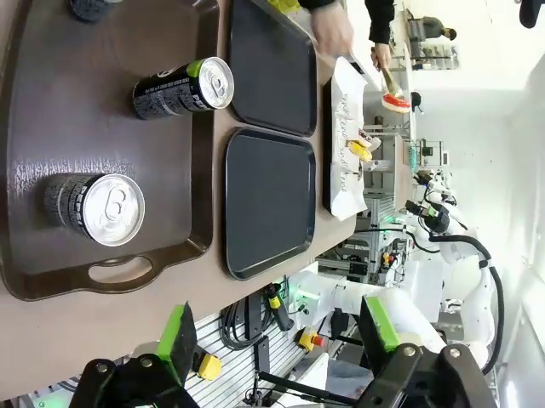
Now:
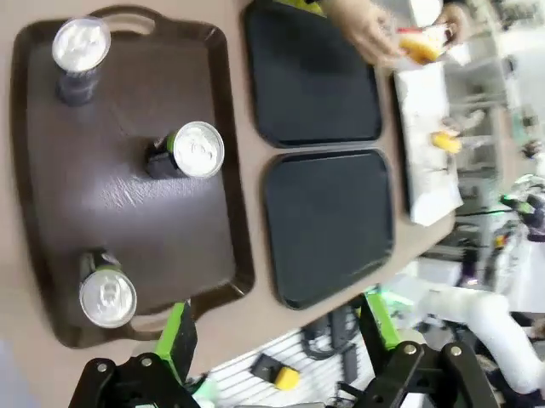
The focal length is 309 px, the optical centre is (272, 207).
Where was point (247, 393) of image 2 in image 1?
hidden
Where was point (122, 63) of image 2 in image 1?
[130, 0]
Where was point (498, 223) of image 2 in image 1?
[386, 241]
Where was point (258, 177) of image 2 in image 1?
[219, 142]
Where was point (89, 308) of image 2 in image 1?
[90, 219]
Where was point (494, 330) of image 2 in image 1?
[402, 319]
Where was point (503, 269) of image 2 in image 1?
[390, 282]
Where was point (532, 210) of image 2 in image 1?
[436, 213]
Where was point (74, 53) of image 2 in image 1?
out of view
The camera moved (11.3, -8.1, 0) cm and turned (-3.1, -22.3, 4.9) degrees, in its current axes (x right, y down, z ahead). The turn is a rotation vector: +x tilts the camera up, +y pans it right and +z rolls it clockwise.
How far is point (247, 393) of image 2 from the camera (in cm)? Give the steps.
In image 1: hidden, so can't triangulate
Depth by eye ~ 63.9 cm
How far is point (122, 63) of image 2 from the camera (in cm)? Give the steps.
In image 1: (130, 0)
Lens distortion: too large to triangulate
Depth by eye ~ 32.5 cm
